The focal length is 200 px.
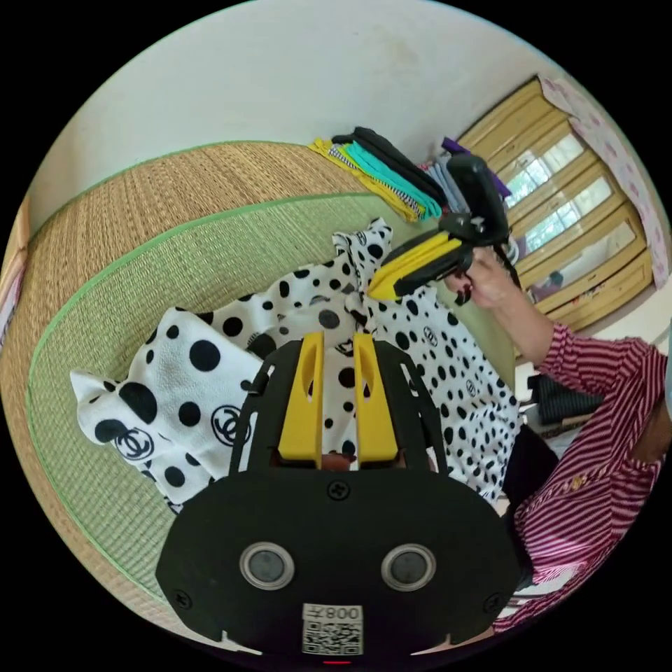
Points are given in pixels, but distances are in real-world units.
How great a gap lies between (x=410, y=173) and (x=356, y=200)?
0.638 ft

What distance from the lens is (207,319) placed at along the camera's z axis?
0.517ft

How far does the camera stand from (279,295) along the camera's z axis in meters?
0.20

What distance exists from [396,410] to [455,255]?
0.17 metres

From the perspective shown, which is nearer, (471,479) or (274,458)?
(274,458)

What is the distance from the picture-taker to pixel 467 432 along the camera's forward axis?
29.8 cm

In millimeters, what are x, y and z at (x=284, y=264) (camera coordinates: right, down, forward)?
(-70, -100, 235)

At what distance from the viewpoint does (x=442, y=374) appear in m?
0.31

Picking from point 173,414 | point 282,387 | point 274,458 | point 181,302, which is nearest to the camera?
point 274,458

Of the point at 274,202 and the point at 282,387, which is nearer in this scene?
the point at 282,387

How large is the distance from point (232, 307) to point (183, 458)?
14.3cm

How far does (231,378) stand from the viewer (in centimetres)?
15.6

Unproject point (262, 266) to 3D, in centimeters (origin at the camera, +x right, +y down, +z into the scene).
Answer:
(-9.3, -9.2, 21.8)

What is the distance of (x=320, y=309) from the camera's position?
9.08 inches

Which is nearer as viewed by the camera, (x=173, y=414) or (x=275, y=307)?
(x=173, y=414)

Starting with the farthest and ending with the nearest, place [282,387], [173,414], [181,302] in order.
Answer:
[181,302] → [173,414] → [282,387]

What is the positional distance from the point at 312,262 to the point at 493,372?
47.0 cm

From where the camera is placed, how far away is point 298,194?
30.6 centimetres

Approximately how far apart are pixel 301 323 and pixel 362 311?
8.7 centimetres

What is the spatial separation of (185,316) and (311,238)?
0.21 meters

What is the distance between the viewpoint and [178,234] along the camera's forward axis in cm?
17.1

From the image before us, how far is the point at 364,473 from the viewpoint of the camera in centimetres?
5.1

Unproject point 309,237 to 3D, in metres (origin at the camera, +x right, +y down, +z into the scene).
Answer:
(-0.046, -0.158, 0.272)
